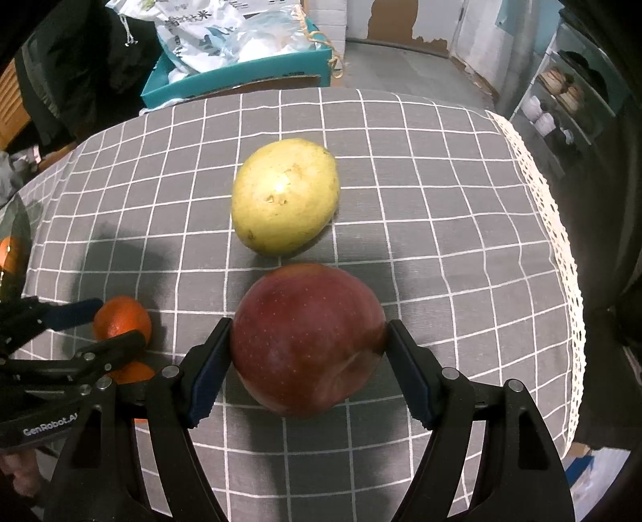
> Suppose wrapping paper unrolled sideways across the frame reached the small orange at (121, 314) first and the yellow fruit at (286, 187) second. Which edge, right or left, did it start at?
left
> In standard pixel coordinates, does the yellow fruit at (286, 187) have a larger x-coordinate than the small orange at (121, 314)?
yes
